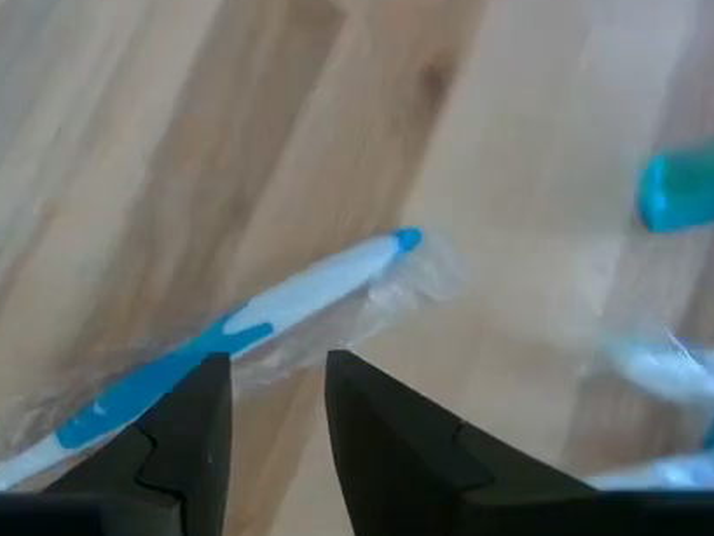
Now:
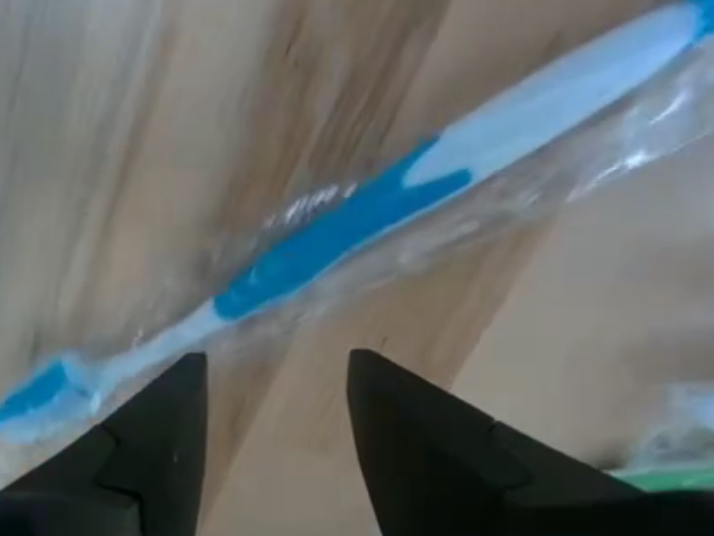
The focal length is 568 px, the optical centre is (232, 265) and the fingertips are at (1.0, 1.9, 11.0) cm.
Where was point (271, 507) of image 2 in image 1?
out of view
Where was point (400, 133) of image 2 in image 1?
[220, 302]
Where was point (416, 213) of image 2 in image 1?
[233, 354]
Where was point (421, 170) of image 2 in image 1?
[236, 322]
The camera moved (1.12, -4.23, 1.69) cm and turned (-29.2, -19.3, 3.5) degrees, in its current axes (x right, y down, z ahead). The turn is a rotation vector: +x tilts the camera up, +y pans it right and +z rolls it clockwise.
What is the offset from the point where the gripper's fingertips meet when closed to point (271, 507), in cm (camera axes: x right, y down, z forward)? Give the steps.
In image 1: out of view, so can't triangulate
Depth: about 16.0 cm
Right of the camera = (x - centre x) * depth / focal length = (271 - 232) * 16.0 / 568 = 1.1 cm
Down from the camera = (y - centre y) * depth / focal length = (507 - 265) * 16.0 / 568 = 6.8 cm
Offset = (right, down, depth) - fingertips = (1.1, 6.8, 16.0) - (1.0, 1.9, 11.0) = (0.1, 4.9, 5.0) cm
Would the fingertips close on that exact spot? no
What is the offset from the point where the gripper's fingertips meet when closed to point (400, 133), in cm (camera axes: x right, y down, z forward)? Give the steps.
In image 1: (220, 302)
Lens distortion: small
With the camera's turn undone = (220, 302) rotated by (29.2, 19.3, -3.5) degrees = (424, -21)
Disparity in y = -21 - 133 = -154 px
Pixels from centre = -21 - 265 = -286 px
Depth = (focal length * move down - pixels from centre * move ahead) / disparity = (568 * (-4.23) - (-286) * 1.69) / (-154) = (-2402.64 - (-483.34)) / (-154) = -1919.3 / (-154) = 12.5 cm
Right of the camera = (x - centre x) * depth / focal length = (400 - 232) * 12.5 / 568 = 3.7 cm
Down from the camera = (y - centre y) * depth / focal length = (133 - 265) * 12.5 / 568 = -2.9 cm
Offset = (right, down, depth) - fingertips = (3.7, -2.9, 12.5) - (1.0, 1.9, 11.0) = (2.7, -4.8, 1.5) cm
Would the fingertips close on that exact spot? no
